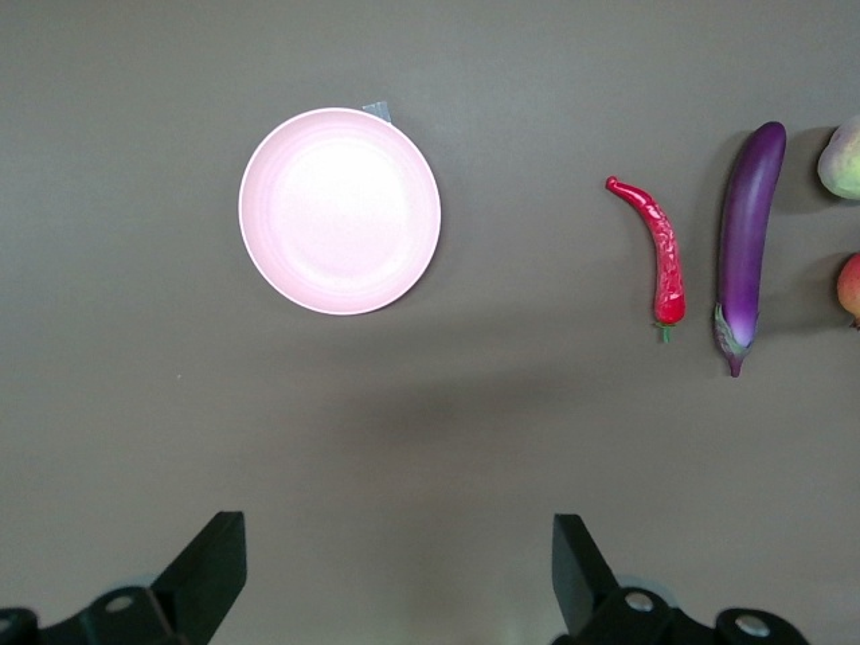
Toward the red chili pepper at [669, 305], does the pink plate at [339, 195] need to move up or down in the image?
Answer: down
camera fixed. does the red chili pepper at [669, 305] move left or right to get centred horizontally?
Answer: left
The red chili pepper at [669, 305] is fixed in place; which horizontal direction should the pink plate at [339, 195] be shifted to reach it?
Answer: right
